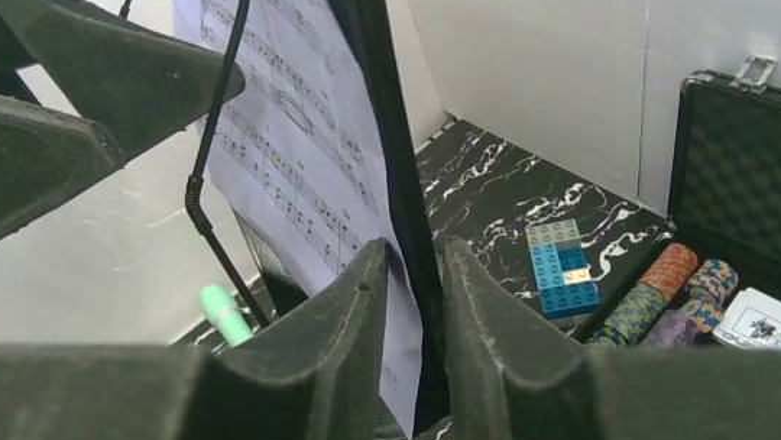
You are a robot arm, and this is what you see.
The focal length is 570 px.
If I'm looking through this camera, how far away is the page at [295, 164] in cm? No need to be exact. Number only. 20
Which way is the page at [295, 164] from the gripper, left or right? left
